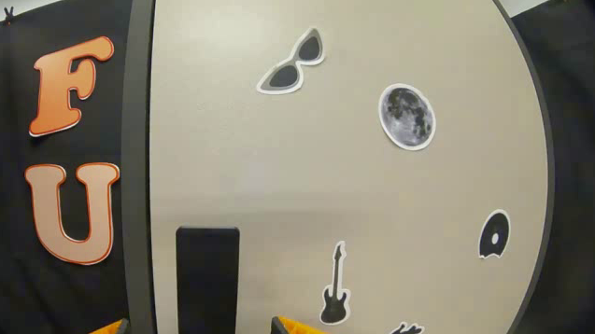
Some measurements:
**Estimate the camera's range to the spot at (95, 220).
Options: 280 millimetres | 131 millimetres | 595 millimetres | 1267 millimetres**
595 millimetres

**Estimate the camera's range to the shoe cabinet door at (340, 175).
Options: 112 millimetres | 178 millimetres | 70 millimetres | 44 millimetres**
178 millimetres

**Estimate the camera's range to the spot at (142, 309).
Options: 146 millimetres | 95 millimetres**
146 millimetres

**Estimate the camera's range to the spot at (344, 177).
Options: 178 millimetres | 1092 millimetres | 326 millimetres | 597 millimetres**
178 millimetres

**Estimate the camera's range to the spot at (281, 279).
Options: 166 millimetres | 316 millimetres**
166 millimetres

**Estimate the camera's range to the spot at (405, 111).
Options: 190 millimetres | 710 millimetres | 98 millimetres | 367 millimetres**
190 millimetres

